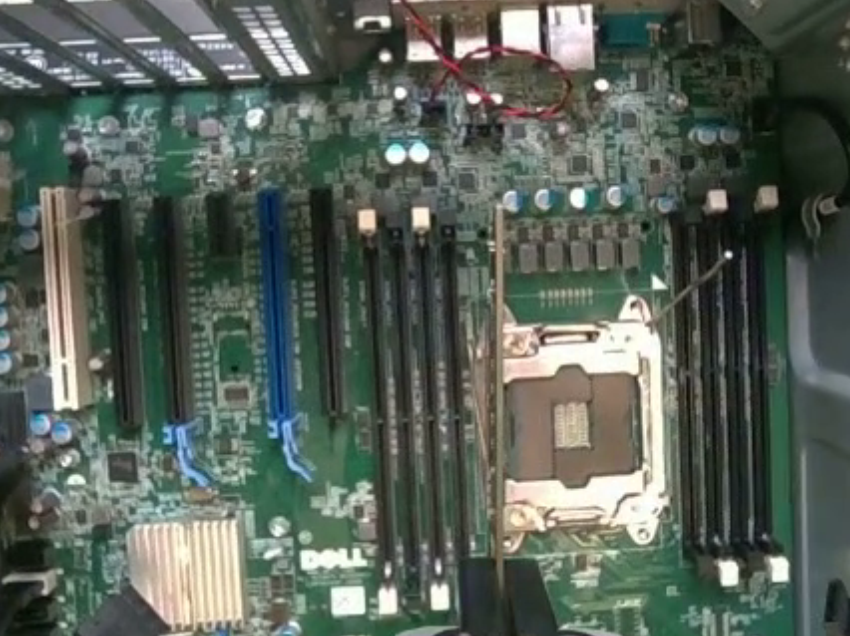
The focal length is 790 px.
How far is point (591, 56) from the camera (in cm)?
29.0
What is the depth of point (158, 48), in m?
0.261
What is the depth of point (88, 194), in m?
0.308
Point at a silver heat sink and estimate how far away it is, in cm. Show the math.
Position in the image: (186, 571)
Edges: (128, 578), (241, 569)
Apparent size = sqrt((241 - 128)^2 + (578 - 569)^2) = 113 px
True size: about 4.6 cm
Distance from the camera = focal length * true size / apparent size = 790 * 4.6 / 113 = 32.2 cm
